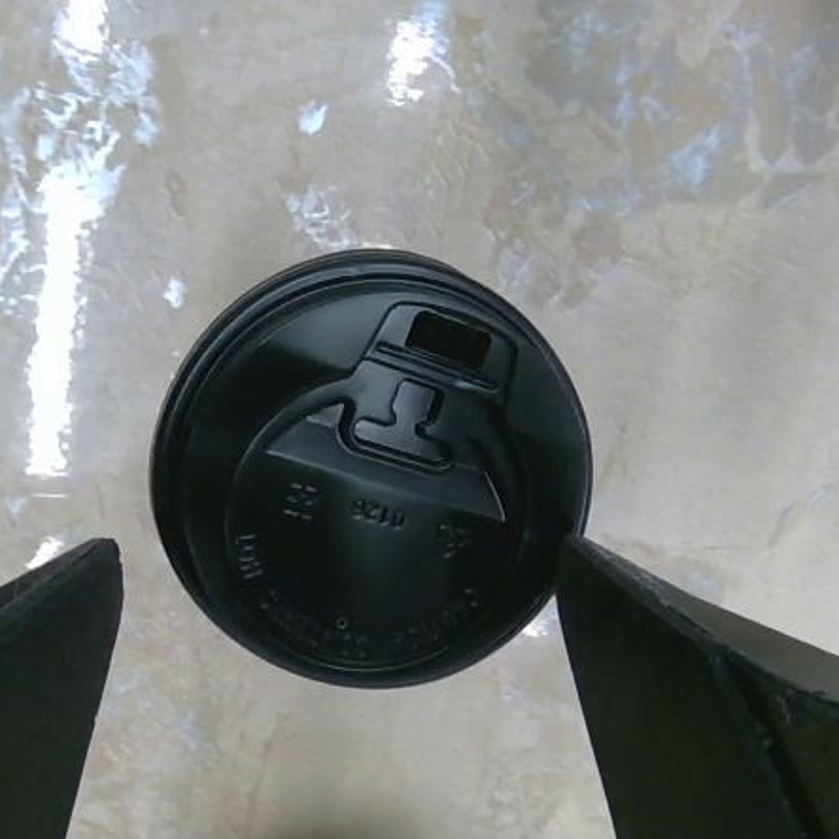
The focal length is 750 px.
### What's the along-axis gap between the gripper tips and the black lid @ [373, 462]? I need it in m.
0.009

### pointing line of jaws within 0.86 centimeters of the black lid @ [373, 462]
No.

